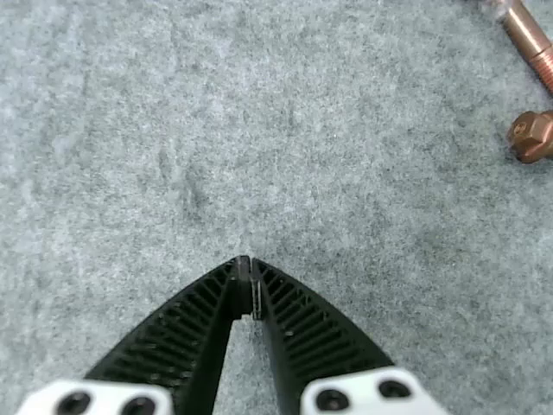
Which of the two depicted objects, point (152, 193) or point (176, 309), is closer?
point (176, 309)

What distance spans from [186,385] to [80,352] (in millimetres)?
86

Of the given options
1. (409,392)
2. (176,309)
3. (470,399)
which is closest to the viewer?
(409,392)

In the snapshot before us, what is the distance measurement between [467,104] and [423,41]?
0.03 meters

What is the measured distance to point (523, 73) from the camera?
6.28 inches

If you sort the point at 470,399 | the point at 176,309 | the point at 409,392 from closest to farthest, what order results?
the point at 409,392
the point at 176,309
the point at 470,399

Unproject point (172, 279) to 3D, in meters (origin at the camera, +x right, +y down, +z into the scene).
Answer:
(-0.035, 0.029, 0.148)

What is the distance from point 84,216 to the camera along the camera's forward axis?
0.15 metres

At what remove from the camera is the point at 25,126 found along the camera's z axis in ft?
0.52

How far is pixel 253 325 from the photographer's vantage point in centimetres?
14.5

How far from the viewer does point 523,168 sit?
6.02 inches

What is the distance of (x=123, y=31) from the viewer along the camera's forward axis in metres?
0.17

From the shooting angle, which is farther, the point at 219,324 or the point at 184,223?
the point at 184,223

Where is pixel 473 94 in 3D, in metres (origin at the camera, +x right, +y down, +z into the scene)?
(0.083, -0.044, 0.158)

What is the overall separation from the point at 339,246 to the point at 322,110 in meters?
0.06

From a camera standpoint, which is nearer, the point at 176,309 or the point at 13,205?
the point at 176,309

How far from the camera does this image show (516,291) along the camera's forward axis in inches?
5.73

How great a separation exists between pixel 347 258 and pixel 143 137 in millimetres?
93

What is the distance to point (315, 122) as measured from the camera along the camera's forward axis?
0.16 m

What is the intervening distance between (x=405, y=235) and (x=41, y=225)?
0.459 feet

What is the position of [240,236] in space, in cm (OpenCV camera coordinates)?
(-1.0, 1.3, 15.0)

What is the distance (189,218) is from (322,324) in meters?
0.07

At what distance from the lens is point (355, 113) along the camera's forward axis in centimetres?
15.8
